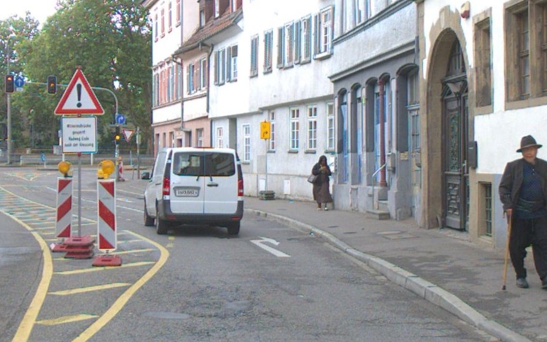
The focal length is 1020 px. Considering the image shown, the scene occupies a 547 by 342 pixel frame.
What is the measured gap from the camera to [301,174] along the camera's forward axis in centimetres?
3833

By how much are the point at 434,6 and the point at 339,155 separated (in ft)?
36.3

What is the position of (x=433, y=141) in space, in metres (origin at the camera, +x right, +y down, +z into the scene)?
(3.25, -0.57, 20.87)

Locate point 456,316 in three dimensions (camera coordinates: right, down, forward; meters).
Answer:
(1.99, 1.52, 11.19)

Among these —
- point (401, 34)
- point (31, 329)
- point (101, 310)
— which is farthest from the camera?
point (401, 34)

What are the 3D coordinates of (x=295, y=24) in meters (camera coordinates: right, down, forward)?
(0.83, -5.28, 38.37)

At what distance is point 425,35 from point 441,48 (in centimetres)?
95

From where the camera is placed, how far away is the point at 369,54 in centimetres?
2720

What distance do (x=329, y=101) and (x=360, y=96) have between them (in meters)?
6.89

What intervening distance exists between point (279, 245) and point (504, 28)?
6.66 meters

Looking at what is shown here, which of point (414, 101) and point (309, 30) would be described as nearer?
point (414, 101)

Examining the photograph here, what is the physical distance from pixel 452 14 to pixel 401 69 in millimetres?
4910

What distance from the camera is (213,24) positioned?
5270 centimetres

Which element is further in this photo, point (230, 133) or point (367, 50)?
point (230, 133)

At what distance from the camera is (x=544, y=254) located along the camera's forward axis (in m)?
11.9

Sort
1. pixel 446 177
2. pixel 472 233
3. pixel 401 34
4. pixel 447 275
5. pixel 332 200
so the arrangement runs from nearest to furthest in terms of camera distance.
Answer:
pixel 447 275 < pixel 472 233 < pixel 446 177 < pixel 401 34 < pixel 332 200

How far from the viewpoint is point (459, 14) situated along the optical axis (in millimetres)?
18491

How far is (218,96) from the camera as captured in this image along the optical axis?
161 feet

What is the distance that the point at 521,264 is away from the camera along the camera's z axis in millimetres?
12195

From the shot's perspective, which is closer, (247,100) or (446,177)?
(446,177)

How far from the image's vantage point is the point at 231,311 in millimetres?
11155

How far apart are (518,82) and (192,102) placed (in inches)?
1554

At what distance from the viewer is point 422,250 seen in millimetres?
17129
